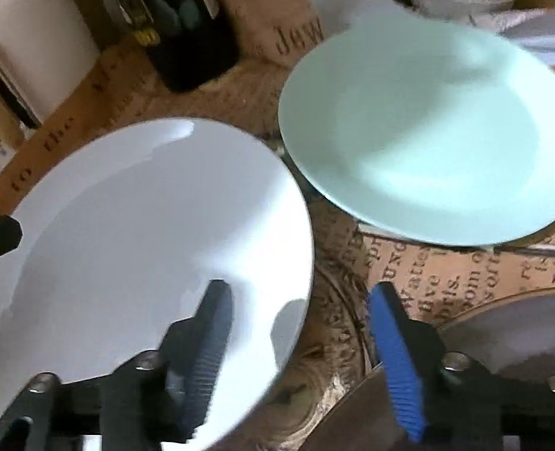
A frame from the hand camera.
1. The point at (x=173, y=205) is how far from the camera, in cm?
About 19.7 cm.
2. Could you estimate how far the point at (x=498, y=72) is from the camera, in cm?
About 20.2 cm.
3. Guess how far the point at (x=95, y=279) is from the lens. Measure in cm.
About 18.2 cm.
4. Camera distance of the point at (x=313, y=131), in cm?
About 19.7 cm.
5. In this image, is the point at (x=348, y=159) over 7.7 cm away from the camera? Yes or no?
Yes.
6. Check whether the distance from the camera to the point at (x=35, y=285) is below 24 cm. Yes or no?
Yes.
